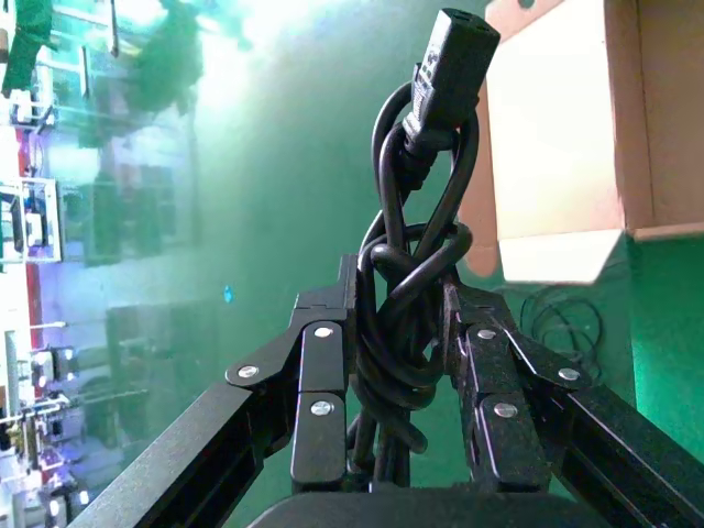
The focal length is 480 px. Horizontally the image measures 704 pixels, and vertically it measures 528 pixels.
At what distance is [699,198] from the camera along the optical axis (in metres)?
0.397

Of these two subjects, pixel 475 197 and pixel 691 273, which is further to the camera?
pixel 475 197

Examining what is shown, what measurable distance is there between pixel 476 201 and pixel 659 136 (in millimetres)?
199

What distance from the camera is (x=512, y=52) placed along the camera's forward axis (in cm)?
50.9

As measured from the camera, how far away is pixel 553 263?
47.2 cm

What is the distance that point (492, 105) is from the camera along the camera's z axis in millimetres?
542

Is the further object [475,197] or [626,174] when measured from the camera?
[475,197]

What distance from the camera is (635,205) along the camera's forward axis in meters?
0.410

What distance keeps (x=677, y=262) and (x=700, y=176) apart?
0.248 feet

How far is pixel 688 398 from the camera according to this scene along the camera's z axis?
405 millimetres

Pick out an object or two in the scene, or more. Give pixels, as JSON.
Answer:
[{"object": "power cord", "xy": [403, 342]}]

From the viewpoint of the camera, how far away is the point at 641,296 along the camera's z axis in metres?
0.431

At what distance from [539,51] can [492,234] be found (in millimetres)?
198

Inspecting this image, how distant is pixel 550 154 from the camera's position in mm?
470

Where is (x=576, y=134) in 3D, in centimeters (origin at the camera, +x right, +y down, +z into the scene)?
(21.0, -12.1, 43.9)

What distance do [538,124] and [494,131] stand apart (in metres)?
0.067

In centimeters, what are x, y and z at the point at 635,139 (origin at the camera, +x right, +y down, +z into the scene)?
(25.2, -11.1, 41.5)
